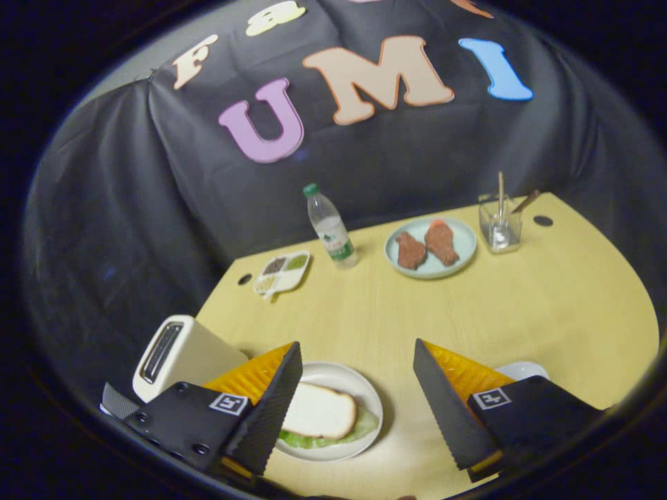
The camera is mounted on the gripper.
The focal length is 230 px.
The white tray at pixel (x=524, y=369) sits 16.8 cm from the camera.
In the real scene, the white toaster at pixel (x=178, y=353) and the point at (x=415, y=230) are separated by 58.0 cm, point to point.
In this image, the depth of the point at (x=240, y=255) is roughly 92.4 cm.
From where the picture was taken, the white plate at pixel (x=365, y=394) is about 24.6 cm away.
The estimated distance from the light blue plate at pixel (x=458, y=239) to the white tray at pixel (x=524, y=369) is 35.8 cm.
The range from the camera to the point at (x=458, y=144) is 50.7 cm.
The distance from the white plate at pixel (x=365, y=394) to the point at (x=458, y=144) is 69.5 cm.
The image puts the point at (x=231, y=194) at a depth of 76.0 cm.
